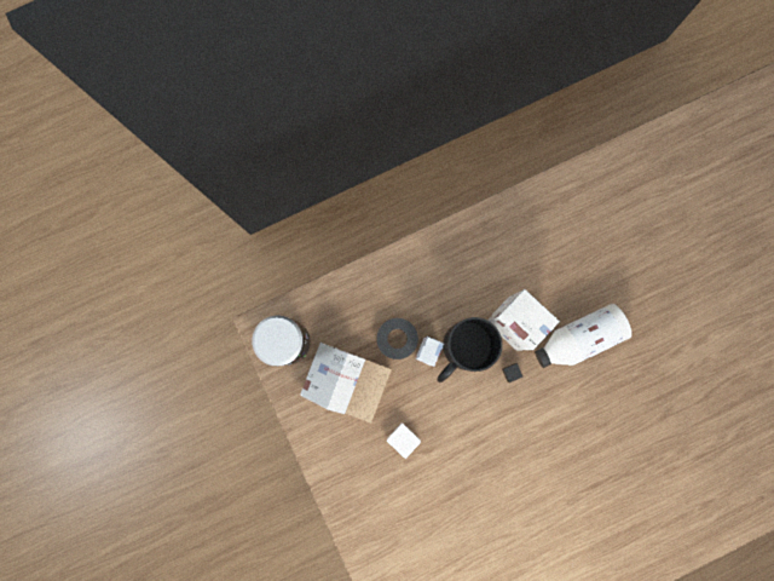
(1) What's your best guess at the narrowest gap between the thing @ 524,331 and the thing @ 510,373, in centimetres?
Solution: 2 cm
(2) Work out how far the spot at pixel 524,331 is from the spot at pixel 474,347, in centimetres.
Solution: 14 cm
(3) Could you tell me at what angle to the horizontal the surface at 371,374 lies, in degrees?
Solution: 0 deg
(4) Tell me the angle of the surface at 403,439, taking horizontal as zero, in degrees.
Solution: 0 deg
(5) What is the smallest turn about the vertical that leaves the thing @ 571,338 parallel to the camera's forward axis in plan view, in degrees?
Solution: 67 deg
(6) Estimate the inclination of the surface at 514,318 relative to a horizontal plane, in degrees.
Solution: 1 deg
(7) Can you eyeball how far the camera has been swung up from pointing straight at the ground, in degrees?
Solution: 5 deg
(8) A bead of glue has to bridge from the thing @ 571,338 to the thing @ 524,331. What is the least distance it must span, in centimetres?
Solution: 2 cm
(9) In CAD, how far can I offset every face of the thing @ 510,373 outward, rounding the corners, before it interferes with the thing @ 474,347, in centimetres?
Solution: 3 cm
